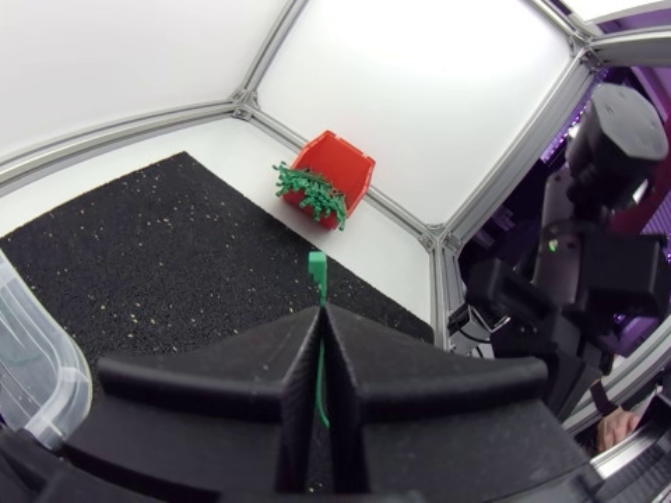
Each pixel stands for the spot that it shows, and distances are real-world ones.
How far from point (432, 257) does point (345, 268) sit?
35.4cm

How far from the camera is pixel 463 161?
0.790 metres

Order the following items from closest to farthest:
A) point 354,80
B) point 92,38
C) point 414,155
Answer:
point 92,38 < point 354,80 < point 414,155

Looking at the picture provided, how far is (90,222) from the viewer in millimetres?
311

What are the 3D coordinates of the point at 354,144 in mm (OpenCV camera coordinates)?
(54, -294, 838)

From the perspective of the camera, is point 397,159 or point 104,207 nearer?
point 104,207

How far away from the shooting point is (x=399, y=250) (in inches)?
30.27

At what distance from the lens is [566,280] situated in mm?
146

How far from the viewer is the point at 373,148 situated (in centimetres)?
83.2

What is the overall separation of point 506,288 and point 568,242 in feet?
0.191

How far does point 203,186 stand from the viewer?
0.498m

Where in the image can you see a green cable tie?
(318, 270)

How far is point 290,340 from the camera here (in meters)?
0.068

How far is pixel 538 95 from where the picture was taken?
0.645 meters

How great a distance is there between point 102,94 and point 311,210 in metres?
0.460

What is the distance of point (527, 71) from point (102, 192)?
3.164ft

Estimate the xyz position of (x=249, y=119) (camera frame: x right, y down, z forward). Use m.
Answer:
(-0.245, -0.377, 0.828)

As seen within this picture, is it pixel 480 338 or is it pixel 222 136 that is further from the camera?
pixel 222 136

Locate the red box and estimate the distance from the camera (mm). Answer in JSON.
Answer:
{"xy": [340, 157], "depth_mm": 734}
